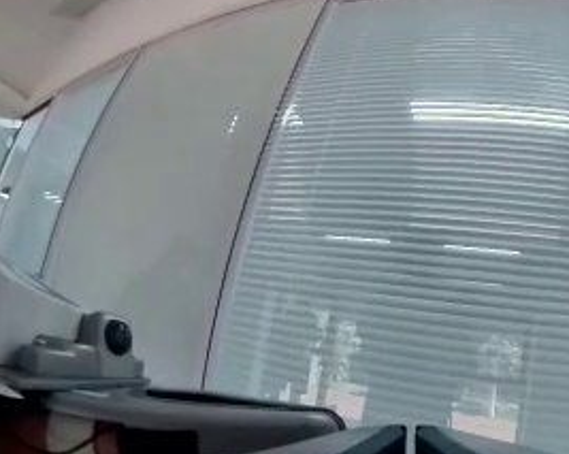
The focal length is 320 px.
Q: Is pixel column 139, row 146 in excess of 590 millimeters from the lens? Return a boolean.
A: True
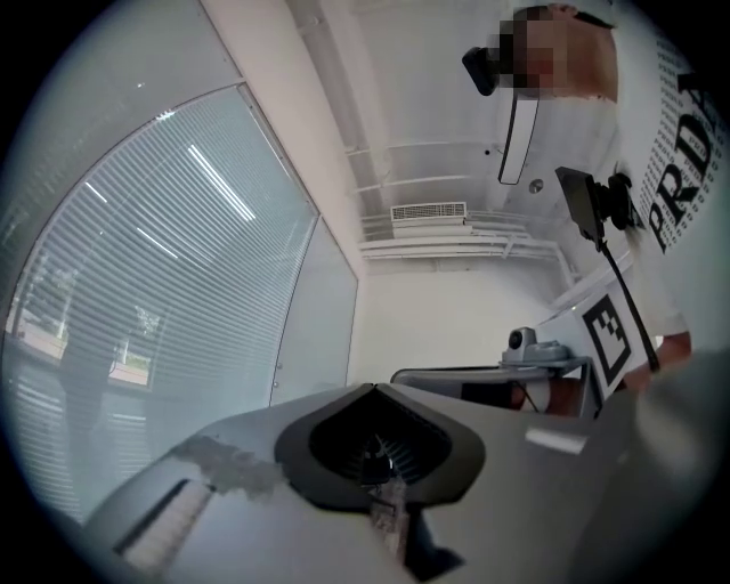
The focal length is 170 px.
Q: Is pixel column 415, row 365 in excess of 850 millimeters from the lens? Return a boolean.
A: True
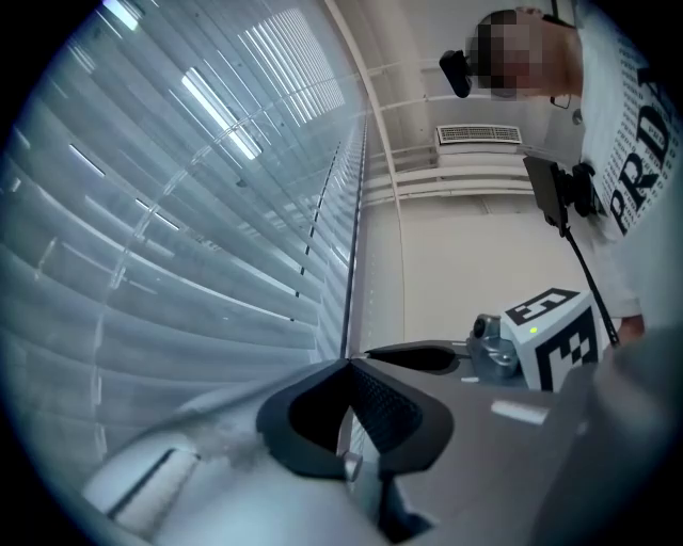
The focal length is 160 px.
Q: Is pixel column 471, row 161 in excess of 3000 millimeters from the lens? Return a boolean.
A: False
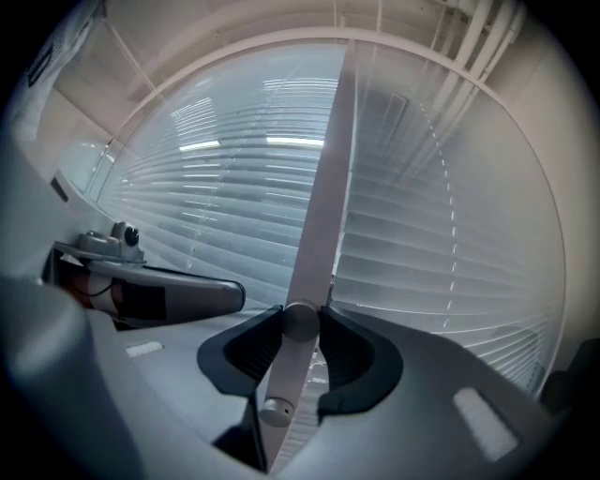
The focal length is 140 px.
Q: Is pixel column 331, row 219 in excess of 250 millimeters from the lens? Return a boolean.
A: False
